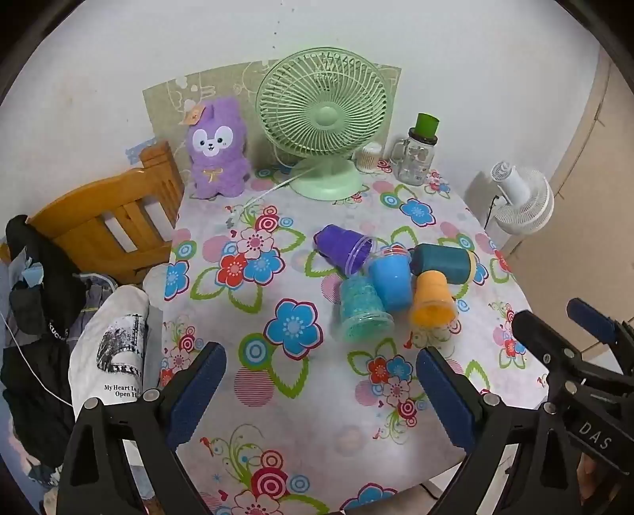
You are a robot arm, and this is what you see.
If the photo were a map with north at the top, would the green fan at column 322, row 102 be north of the orange cup at column 430, row 288?
yes
If crop_x is updated from the green fan at column 322, row 102's center x to the orange cup at column 430, row 288's center x, does the crop move toward the left or right?
right
In top-left-origin pixel coordinates, is the y of the purple cup at column 346, row 249 minus the y of the green fan at column 322, row 102 negative or positive?
positive
If someone at the camera is told to take the rightmost of the two, which do they pick, the orange cup at column 430, row 288 or the green fan at column 322, row 102?
the orange cup
